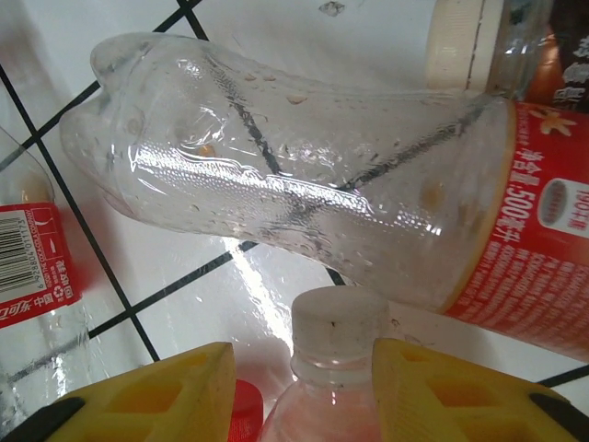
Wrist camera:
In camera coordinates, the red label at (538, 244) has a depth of 2.9 in.
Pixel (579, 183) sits 2.8 in from the camera.
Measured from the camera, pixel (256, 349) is 6.4 in away.
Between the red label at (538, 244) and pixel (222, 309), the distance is 5.0 in.
